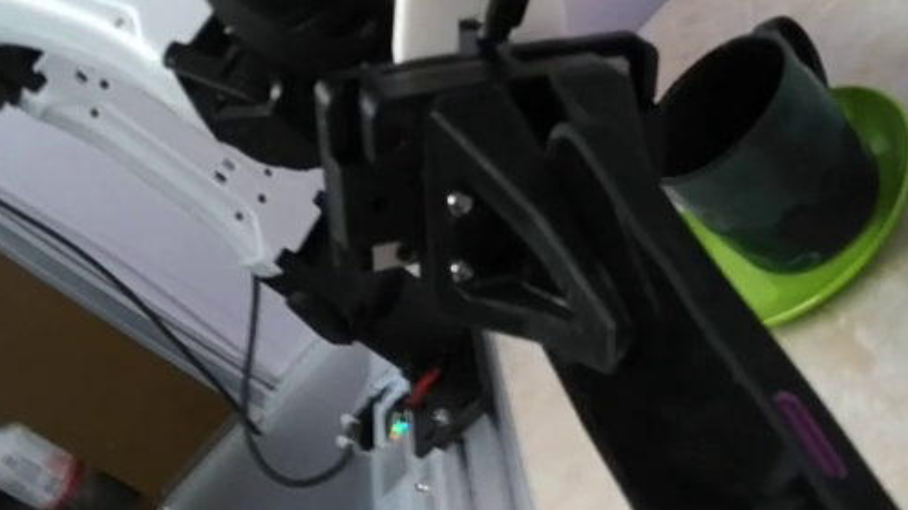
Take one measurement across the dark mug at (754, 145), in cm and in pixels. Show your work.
True size: about 11.5 cm
Edge pixels: (707, 54), (816, 265)
Size in the image = sqrt((816 - 707)^2 + (265 - 54)^2) = 237 px
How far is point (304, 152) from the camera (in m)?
0.364
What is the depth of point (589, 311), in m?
0.204
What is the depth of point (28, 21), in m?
0.409
